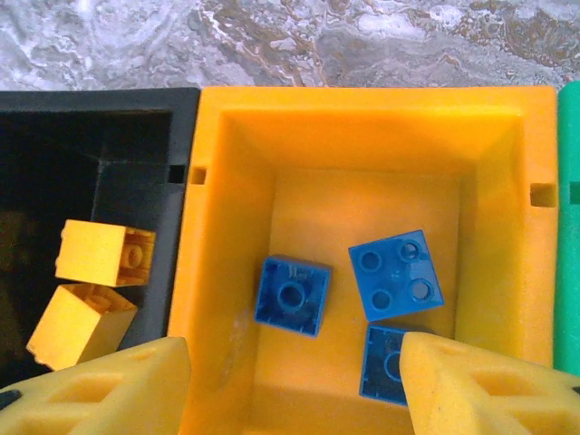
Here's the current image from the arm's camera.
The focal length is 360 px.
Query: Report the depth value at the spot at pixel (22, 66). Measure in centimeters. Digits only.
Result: 26.2
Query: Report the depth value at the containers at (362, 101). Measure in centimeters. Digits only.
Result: 12.0
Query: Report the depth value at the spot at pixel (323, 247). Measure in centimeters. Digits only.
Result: 19.1
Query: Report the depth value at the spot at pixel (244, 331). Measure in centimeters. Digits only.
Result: 16.9
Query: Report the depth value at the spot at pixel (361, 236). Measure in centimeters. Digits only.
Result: 18.7
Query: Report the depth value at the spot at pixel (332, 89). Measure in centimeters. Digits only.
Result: 12.3
